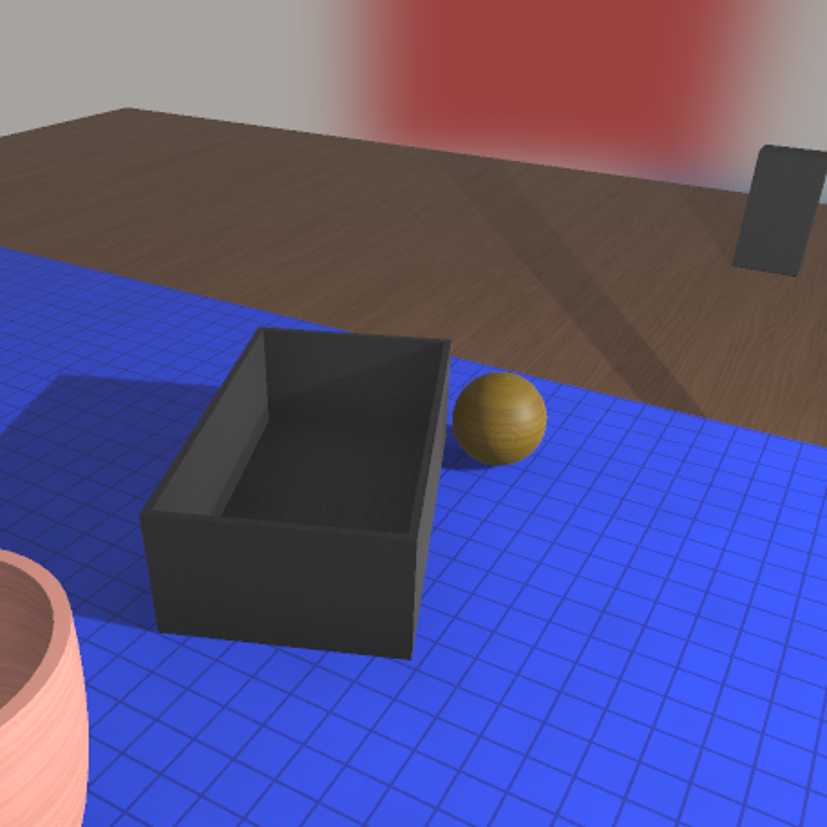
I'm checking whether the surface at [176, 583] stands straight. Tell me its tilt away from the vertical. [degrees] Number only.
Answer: 0
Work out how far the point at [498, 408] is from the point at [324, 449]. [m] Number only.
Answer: 0.110
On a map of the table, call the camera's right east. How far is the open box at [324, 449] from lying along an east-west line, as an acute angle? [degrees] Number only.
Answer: 84
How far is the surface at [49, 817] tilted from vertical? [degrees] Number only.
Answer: 8
